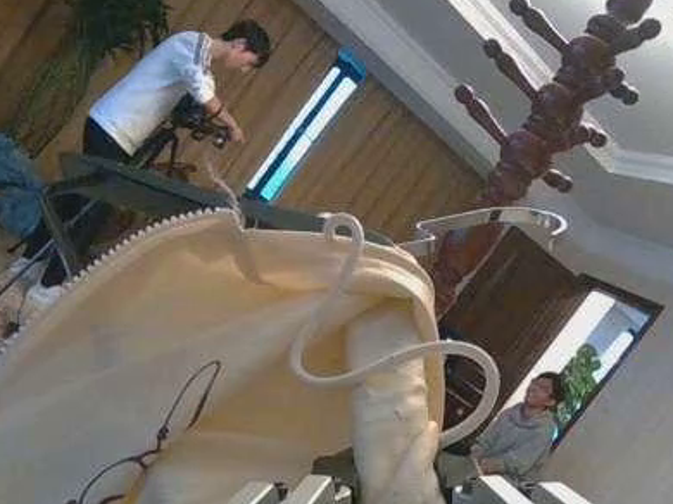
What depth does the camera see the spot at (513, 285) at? Maybe 204 inches.
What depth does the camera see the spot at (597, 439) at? Maybe 171 inches.
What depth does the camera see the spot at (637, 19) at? Maybe 43 inches.
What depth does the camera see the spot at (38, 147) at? Maybe 181 inches.
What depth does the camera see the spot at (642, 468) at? Maybe 156 inches.
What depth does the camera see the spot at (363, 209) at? Maybe 214 inches.
